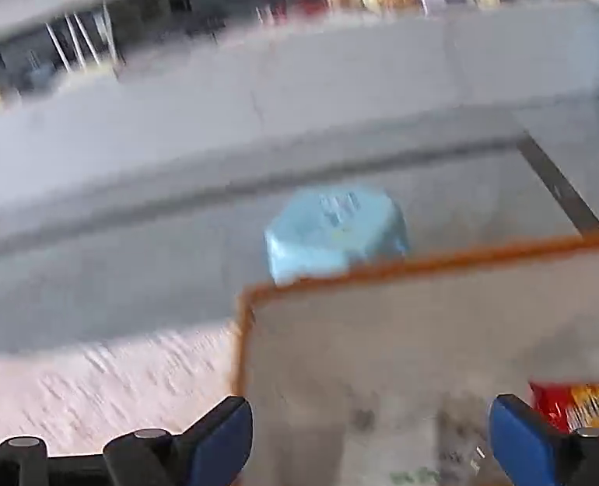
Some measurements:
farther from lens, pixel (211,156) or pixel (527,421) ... Pixel (211,156)
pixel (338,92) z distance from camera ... 5 ft
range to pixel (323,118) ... 5 ft
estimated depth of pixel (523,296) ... 1 ft
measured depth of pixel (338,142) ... 5 ft
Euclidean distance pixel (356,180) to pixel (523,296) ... 4 ft
